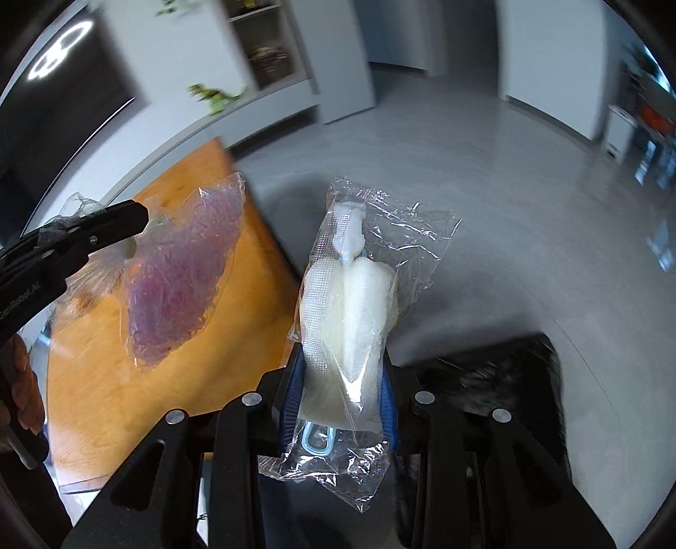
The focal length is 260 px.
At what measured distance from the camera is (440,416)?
0.07 m

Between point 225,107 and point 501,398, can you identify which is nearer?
point 501,398

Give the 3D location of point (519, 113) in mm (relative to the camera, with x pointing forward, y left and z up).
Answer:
(1070, -1136, 1080)

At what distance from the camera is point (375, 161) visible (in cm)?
101.9

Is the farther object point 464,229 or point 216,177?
point 464,229

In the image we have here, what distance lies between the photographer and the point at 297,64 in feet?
3.45

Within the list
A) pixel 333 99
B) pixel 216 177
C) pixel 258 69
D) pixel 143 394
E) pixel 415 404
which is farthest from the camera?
pixel 333 99

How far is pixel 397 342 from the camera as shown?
616 millimetres

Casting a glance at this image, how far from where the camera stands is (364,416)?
105 millimetres

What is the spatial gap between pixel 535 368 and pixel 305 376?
0.44 meters

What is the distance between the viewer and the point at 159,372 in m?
0.23

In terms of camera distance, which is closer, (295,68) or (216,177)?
(216,177)

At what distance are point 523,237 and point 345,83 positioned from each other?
1.25m

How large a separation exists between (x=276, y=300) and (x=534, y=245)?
0.80 metres

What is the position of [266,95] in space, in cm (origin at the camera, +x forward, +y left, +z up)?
(104.0, 37.7, 97.5)

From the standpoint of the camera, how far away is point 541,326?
1.715 ft

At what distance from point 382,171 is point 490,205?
446 mm

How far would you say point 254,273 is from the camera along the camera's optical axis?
264mm

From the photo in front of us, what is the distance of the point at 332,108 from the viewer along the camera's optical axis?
125.9 cm

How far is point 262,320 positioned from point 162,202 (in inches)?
16.71

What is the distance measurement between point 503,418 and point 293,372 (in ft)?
0.26

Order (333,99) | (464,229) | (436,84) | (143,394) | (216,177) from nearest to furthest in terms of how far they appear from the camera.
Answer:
(143,394), (216,177), (464,229), (333,99), (436,84)

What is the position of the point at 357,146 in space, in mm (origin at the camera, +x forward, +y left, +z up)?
(1117, -83, 659)
